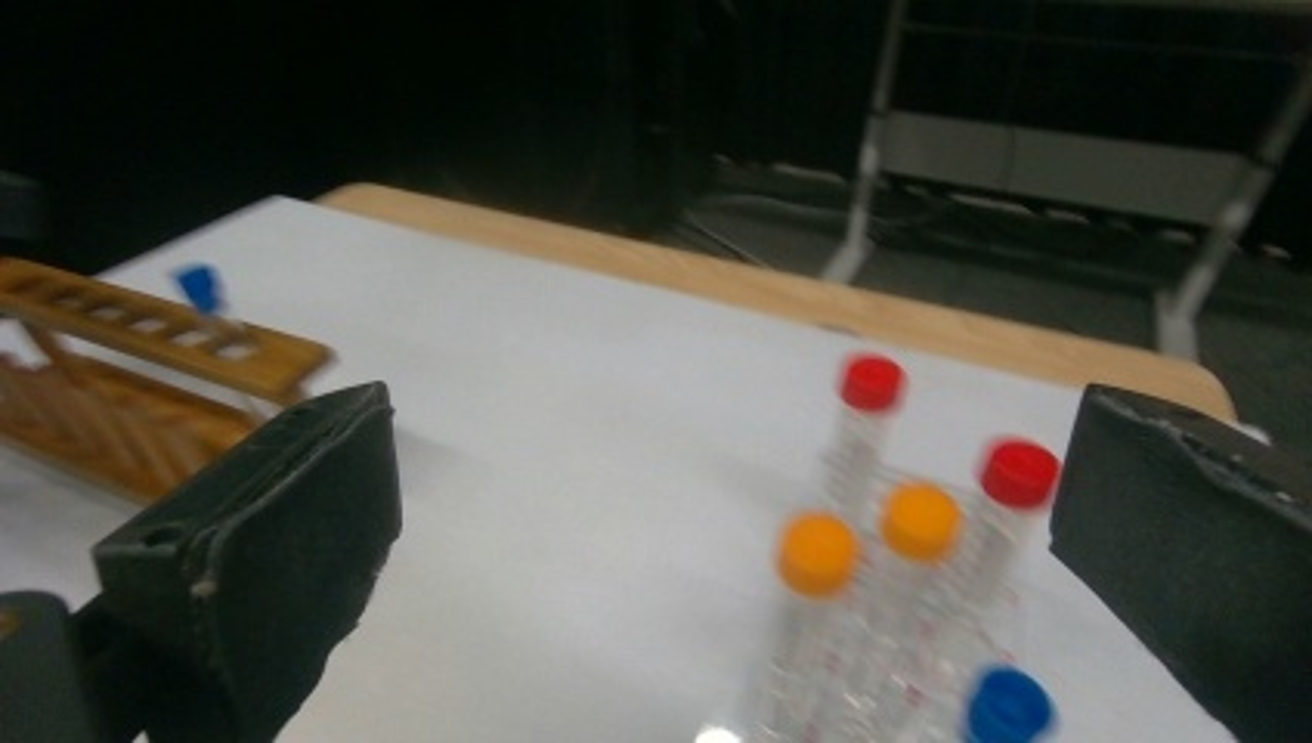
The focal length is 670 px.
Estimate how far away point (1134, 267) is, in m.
1.734
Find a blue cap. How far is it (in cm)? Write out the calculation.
Pixel: (1001, 707)
Edge pixels: (970, 704), (1050, 704)
Apparent size = 1050 - 970 = 80 px
True size ≈ 1.7 cm
Depth = focal length × true size / apparent size = 670 × 1.7 / 80 = 14.2 cm
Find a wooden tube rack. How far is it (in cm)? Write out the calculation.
Pixel: (112, 425)
Edge pixels: (114, 490), (167, 302)
Apparent size = √((167 - 114)² + (490 - 302)²) = 195 px
True size ≈ 9.9 cm
Depth = focal length × true size / apparent size = 670 × 9.9 / 195 = 34.0 cm
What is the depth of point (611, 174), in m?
1.624
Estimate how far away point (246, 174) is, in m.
1.288
